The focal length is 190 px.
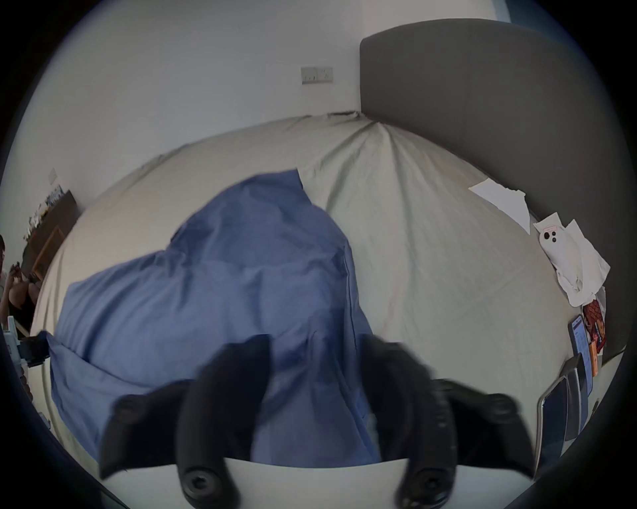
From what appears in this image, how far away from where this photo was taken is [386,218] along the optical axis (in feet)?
0.79

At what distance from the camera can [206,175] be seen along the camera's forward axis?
39.7 centimetres

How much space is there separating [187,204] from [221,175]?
0.12 metres

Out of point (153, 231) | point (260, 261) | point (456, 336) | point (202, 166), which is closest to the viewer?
point (456, 336)

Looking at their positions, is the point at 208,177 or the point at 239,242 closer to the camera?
the point at 239,242

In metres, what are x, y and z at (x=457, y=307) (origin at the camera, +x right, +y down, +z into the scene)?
(0.139, 0.053, 0.151)

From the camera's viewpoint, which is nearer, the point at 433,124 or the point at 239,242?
the point at 239,242

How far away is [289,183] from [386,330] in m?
0.23

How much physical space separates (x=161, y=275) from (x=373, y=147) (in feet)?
1.71

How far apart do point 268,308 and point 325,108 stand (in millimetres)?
1147

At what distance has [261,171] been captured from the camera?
365 mm

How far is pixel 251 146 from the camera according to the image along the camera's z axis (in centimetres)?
51.9

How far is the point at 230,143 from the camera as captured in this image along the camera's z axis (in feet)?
1.95

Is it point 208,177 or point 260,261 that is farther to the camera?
point 208,177

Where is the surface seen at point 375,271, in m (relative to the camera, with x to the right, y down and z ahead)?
(0.058, 0.017, 0.188)

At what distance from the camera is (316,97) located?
2.668 feet

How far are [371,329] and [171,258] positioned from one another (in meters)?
0.24

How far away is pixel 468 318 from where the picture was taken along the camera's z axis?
0.14 m

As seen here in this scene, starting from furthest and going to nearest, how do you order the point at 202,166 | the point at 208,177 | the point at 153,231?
the point at 202,166 > the point at 208,177 > the point at 153,231

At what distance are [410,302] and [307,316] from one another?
0.10m

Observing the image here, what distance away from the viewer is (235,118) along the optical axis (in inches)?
31.00

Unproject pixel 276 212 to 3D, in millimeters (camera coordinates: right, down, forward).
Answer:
(-53, -55, 233)

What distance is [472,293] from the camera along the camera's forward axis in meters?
0.16
